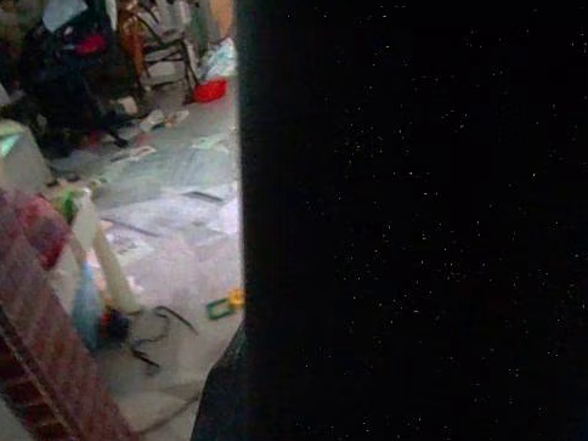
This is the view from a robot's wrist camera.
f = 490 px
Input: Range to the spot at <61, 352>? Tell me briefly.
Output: 80.0 centimetres from the camera.
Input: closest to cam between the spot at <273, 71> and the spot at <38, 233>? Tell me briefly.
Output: The spot at <273, 71>.
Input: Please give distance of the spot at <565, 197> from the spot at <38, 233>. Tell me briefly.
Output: Roughly 105.2 centimetres in a straight line.
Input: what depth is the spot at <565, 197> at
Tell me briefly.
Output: Around 6.1 centimetres.
